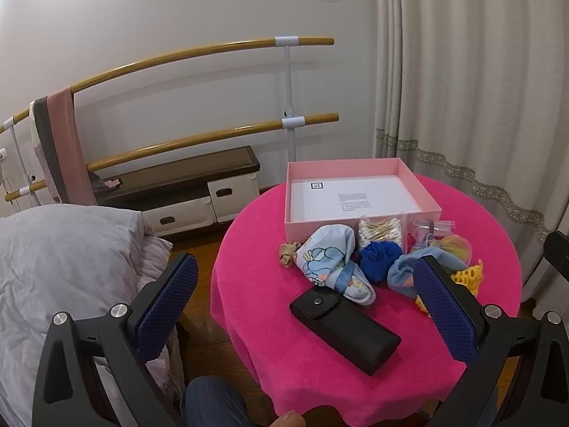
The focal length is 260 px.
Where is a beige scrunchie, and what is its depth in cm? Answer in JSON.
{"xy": [288, 252], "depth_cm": 47.1}
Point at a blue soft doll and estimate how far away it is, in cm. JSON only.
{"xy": [402, 271], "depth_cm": 36.6}
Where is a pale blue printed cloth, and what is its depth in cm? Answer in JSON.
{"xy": [329, 257], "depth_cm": 40.6}
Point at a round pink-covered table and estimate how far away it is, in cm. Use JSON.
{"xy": [305, 380], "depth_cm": 27.4}
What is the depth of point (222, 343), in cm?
98.9
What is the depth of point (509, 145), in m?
1.06
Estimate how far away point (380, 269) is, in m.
0.39
